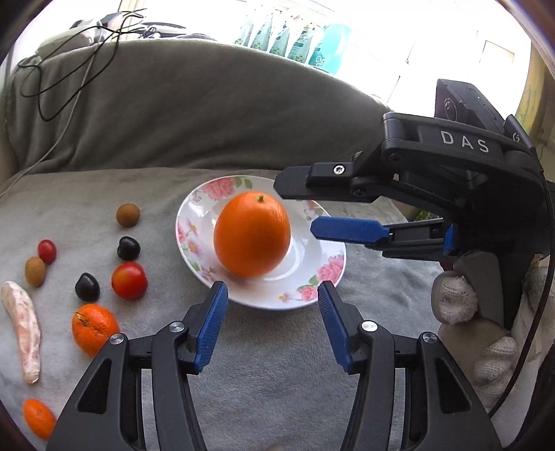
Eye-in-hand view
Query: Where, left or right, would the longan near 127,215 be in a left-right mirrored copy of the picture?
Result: right
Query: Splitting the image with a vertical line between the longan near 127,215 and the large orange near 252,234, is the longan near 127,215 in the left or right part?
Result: left
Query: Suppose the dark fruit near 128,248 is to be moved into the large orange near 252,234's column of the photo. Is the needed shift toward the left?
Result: no
